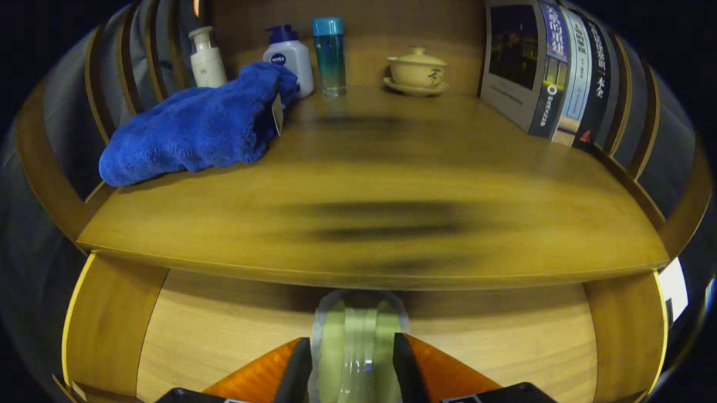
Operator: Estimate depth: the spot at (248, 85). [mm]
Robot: 183 millimeters.
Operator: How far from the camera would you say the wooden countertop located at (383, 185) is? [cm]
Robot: 13.9 centimeters.
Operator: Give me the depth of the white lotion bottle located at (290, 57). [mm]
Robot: 278 millimeters.
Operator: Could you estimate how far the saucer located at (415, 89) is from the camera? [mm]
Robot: 296 millimeters.
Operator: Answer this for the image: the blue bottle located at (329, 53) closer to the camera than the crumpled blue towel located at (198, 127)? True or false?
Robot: False.
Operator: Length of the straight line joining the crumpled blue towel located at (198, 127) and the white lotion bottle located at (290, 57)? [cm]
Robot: 21.6 centimeters.
